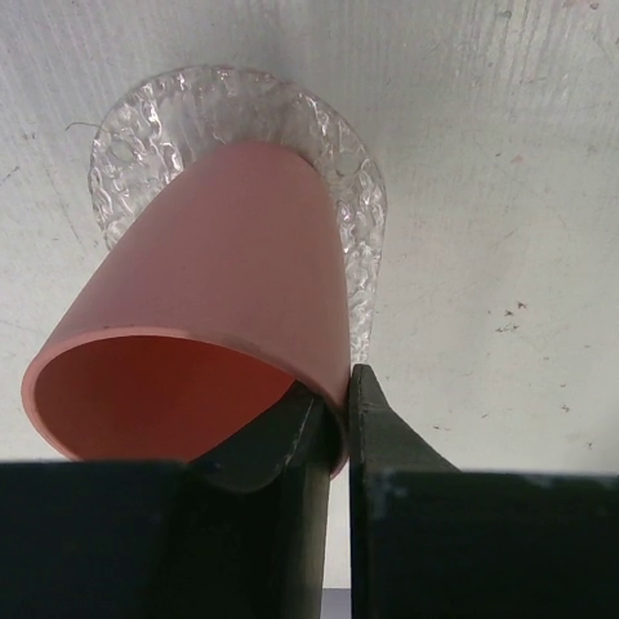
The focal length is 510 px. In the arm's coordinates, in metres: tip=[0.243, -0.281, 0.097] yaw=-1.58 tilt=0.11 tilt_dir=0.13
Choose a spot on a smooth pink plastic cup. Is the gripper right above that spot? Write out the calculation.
Smooth pink plastic cup: pixel (213, 308)
Going straight down, the gripper lands at: (352, 216)
Offset right in the image ≈ -0.023 m
Offset up in the image ≈ 0.046 m, ignoring height (the point only appears below the landing spot because of the viewpoint)
Image right, in the arm's axes = (cos(yaw), sin(yaw)) = (cos(-1.58), sin(-1.58)) = (-0.009, -1.000)
Image up, in the arm's axes = (-sin(yaw), cos(yaw)) = (1.000, -0.009)
Move = offset right × image right + offset up × image up = -0.023 × (-0.009, -1.000) + 0.046 × (1.000, -0.009) = (0.046, 0.023) m
Target = tip + move = (0.243, -0.281) + (0.046, 0.023) = (0.289, -0.258) m
Length of the move = √(0.046² + 0.023²) = 0.051 m
Lined up (within 0.02 m)? 0.051 ≥ 0.02, so no
